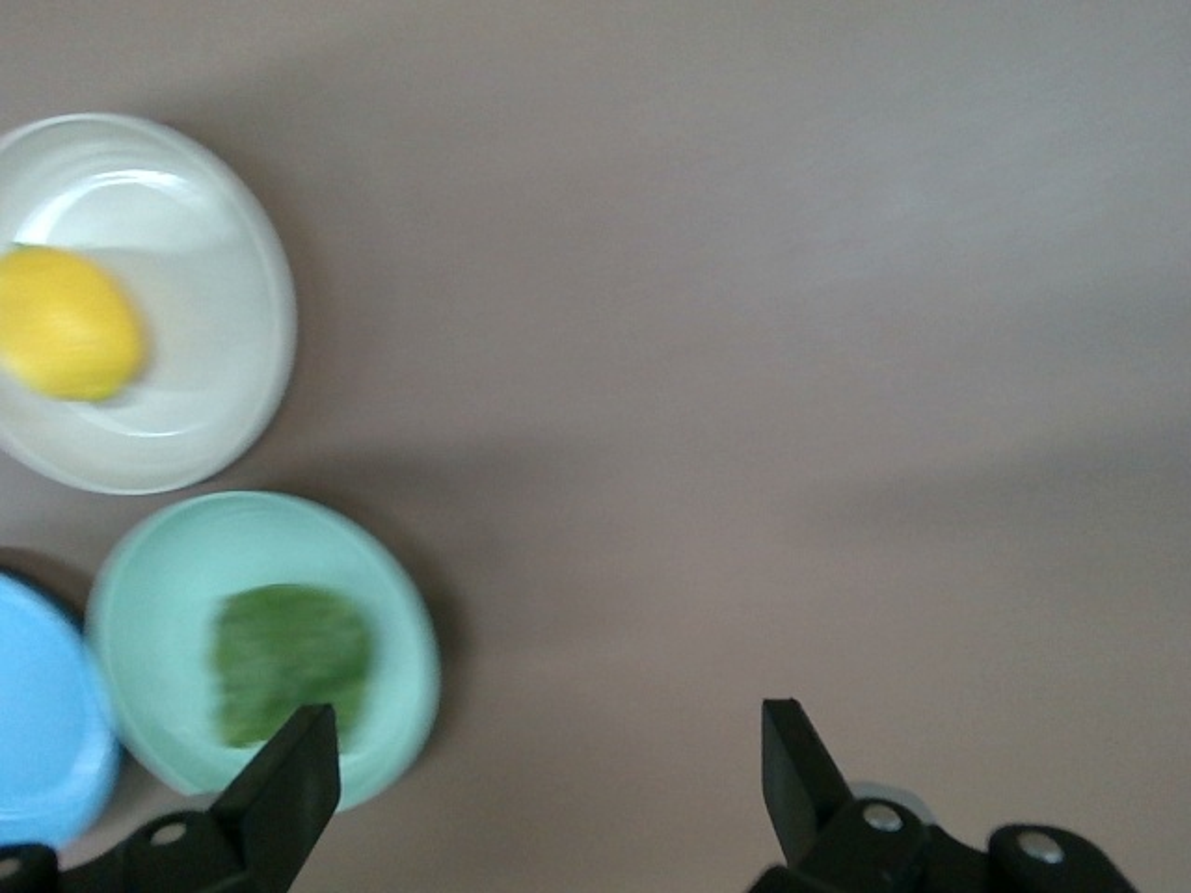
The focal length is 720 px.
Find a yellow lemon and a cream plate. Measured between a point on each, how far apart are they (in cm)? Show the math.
Yellow lemon: pixel (71, 335), depth ≈ 35.3 cm
Cream plate: pixel (118, 190), depth ≈ 38.2 cm
Gap across the image ≈ 8.2 cm
Depth gap = 38.2 − 35.3 = 2.9 cm
Distance = √(gap across the image² + depth gap²) = √(8.2² + 2.9²) = 8.7 cm
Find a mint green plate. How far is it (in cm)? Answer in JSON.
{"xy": [205, 549], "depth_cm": 41.5}
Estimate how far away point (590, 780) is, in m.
0.427
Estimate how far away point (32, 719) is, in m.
0.448
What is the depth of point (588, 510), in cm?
39.9
